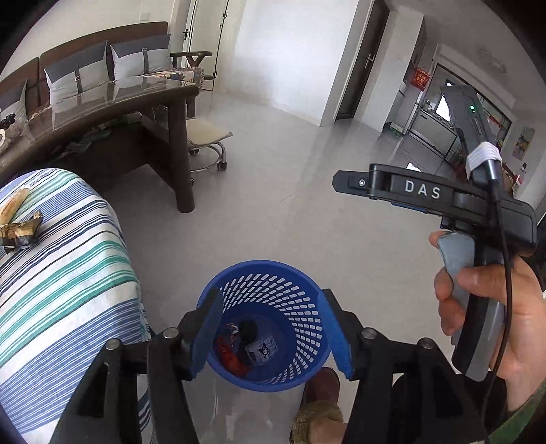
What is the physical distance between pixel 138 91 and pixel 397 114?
13.182 feet

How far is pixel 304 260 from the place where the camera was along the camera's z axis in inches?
29.84

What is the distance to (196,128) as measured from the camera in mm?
846

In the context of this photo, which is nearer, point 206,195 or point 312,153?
point 206,195

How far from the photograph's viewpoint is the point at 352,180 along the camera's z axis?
0.150 m

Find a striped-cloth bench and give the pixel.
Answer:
(61,273)

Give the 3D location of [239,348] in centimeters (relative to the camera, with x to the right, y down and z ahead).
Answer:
(-7.8, 29.0, 48.0)

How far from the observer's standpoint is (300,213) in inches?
36.10

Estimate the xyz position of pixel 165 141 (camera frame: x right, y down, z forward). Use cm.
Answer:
(-35.2, -32.0, 59.3)

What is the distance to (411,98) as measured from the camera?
2.476 meters

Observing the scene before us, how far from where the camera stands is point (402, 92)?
7.353ft

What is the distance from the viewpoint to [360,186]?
0.143m

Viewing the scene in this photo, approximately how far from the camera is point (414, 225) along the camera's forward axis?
1.101 m

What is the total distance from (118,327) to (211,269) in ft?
1.813

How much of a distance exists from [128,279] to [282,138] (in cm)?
153.4

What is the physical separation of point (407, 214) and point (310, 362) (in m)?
1.229

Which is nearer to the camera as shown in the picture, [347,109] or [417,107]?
[347,109]
